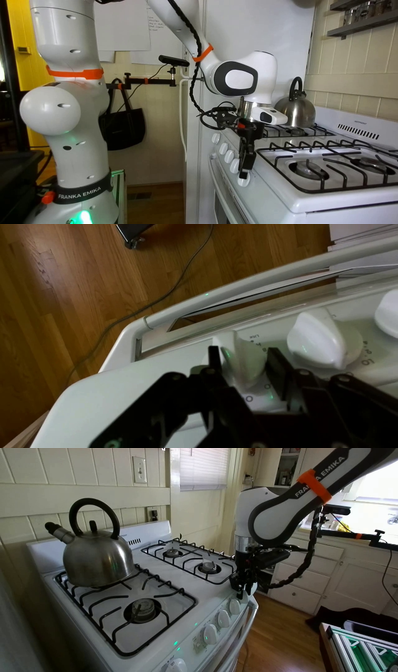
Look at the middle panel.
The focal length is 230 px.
What's the distance from my viewpoint to the spot at pixel (195, 343)? Reply in plain English. The spot at pixel (195, 343) lies at roughly 9.1 inches from the camera.
Find the distance between the spot at pixel (260, 280) and the camera. Reply in plain English. The spot at pixel (260, 280) lies at roughly 10.1 inches from the camera.
Which is closest to the camera between the wooden floor @ (78, 286) and the oven handle @ (258, 282)? Reply in plain English. Of the wooden floor @ (78, 286) and the oven handle @ (258, 282), nearest the camera position is the oven handle.
Depth of the spot at pixel (28, 300) from the viewer? Reply in plain English. The photo places the spot at pixel (28, 300) at a depth of 42.6 inches.
Which is nearest the camera out of the spot at pixel (88, 270) and the spot at pixel (66, 409)? Reply in plain English. Looking at the spot at pixel (88, 270) and the spot at pixel (66, 409), the camera sits closer to the spot at pixel (66, 409).
